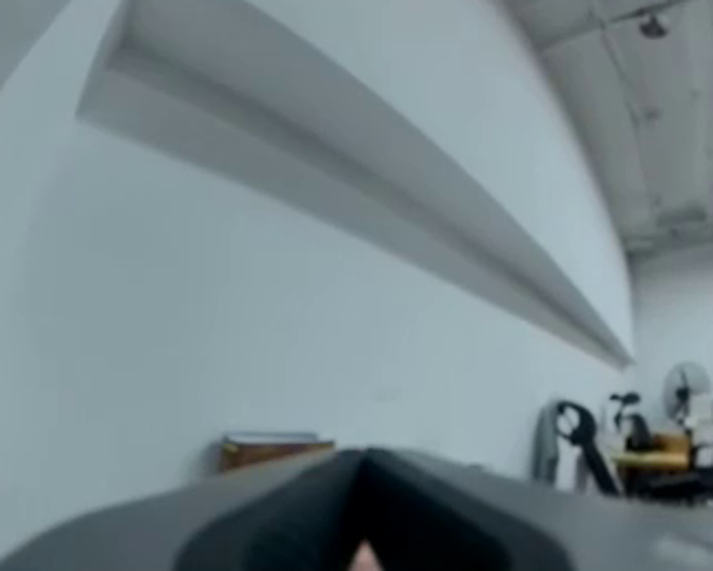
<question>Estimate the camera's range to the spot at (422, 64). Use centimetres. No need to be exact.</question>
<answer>I'd estimate 55 centimetres.</answer>
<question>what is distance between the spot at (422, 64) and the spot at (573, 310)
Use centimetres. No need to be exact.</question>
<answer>It comes to 140 centimetres.</answer>
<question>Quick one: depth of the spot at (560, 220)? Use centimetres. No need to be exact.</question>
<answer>107 centimetres or so.</answer>
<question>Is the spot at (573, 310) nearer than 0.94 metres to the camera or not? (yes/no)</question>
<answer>No.</answer>
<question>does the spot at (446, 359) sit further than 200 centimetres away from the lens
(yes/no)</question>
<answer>No.</answer>
